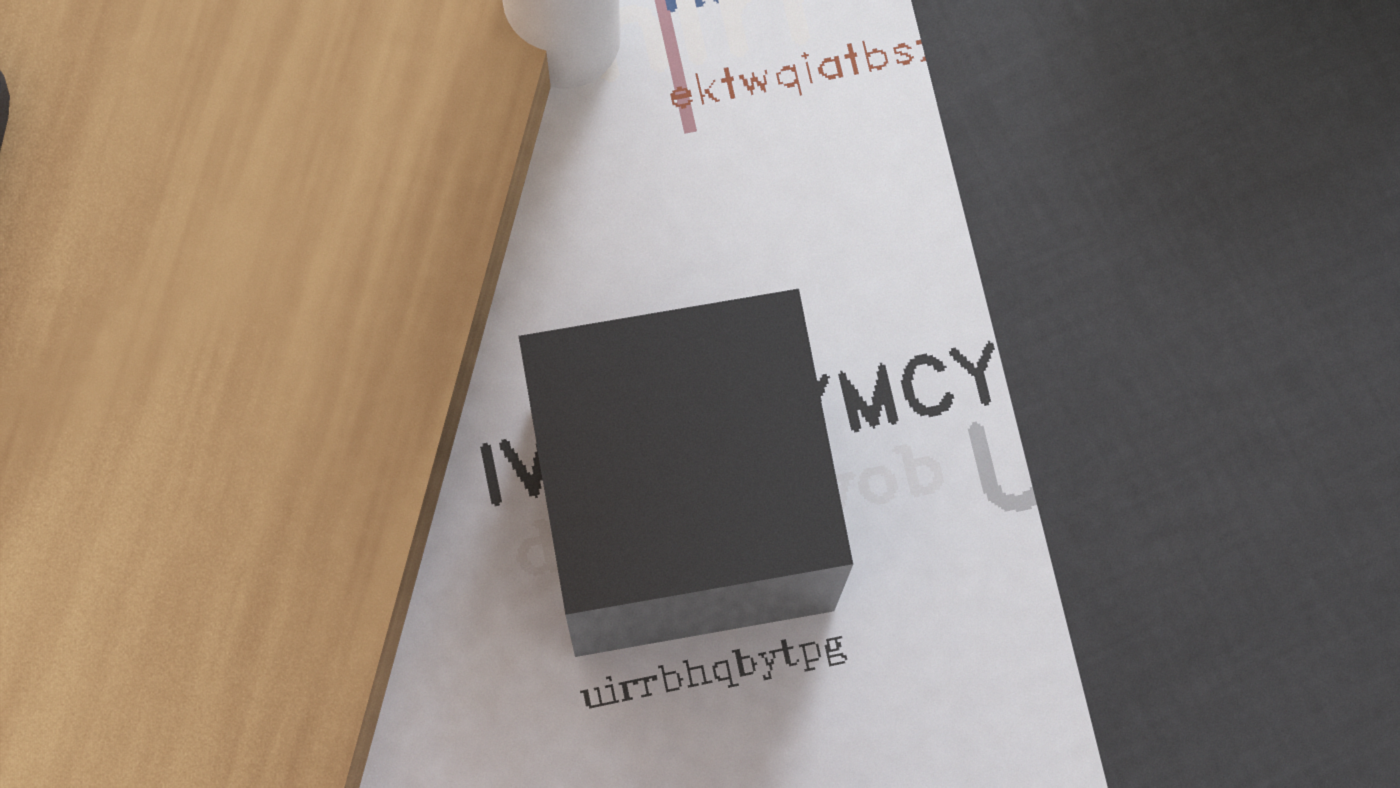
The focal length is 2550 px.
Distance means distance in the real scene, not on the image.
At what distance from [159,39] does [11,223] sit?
33mm

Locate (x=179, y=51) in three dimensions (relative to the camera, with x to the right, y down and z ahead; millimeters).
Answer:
(-73, -48, 356)

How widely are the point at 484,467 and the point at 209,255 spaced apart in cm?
4.8

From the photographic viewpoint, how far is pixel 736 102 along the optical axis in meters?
0.371

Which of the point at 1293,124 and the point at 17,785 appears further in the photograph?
the point at 1293,124

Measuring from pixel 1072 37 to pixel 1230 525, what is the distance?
0.076 metres

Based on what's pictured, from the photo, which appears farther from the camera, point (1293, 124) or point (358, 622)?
point (1293, 124)

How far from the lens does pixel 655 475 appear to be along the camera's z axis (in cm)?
32.0

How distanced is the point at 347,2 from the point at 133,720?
0.104 m

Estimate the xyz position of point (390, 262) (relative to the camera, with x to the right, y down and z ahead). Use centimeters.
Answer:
(-4.2, -1.8, 34.9)

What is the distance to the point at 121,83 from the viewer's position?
355 mm

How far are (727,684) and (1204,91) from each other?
11.2 centimetres

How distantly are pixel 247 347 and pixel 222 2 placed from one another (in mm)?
51

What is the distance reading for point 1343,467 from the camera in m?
0.359

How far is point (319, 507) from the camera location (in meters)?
0.341

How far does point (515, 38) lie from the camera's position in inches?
14.08

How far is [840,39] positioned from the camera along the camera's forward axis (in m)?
0.374

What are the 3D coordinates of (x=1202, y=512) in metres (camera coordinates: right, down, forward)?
(0.071, 0.017, 0.357)

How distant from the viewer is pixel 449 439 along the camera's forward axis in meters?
0.353

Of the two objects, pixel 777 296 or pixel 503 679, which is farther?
pixel 503 679

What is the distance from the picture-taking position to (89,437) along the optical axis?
343 millimetres
